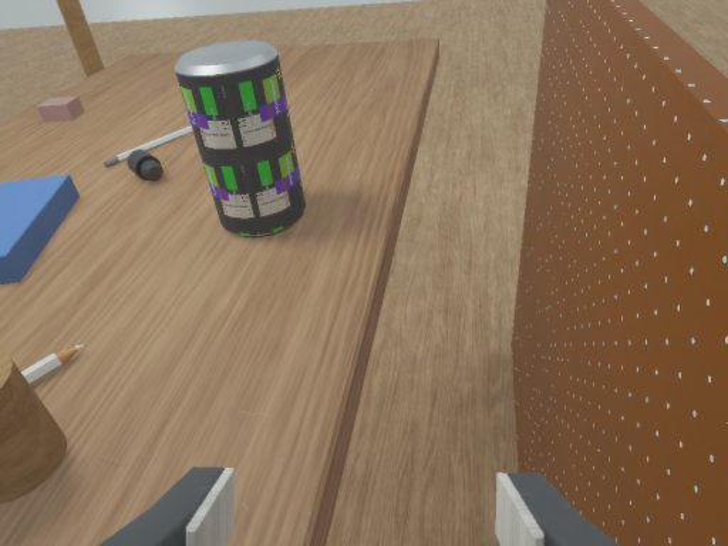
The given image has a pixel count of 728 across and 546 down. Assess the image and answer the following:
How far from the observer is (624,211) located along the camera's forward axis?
0.327m

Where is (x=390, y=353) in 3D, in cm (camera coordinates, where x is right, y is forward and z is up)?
(5.8, 116.4, -17.7)

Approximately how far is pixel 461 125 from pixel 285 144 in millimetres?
1915

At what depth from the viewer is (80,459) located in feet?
0.801

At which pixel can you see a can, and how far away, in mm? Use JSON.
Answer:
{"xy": [243, 135], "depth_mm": 336}

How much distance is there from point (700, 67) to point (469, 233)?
1.264m

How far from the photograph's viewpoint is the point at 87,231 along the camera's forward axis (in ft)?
1.371

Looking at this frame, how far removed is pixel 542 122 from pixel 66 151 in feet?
1.979

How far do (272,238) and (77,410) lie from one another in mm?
169

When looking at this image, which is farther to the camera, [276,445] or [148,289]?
[148,289]

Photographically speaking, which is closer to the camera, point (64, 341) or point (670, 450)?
point (670, 450)

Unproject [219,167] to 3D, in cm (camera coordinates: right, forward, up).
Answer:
(-9.6, 35.1, 7.0)

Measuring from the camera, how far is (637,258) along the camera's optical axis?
298mm

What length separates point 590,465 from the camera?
1.287 feet

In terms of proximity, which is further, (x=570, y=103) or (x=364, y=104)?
(x=364, y=104)

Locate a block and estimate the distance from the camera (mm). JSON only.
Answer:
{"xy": [60, 108], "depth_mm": 634}

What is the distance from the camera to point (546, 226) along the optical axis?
2.188ft

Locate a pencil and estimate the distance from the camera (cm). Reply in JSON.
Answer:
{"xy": [150, 145], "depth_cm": 53.7}

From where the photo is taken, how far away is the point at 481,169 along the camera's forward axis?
5.976ft

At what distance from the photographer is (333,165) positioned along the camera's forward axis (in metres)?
0.472
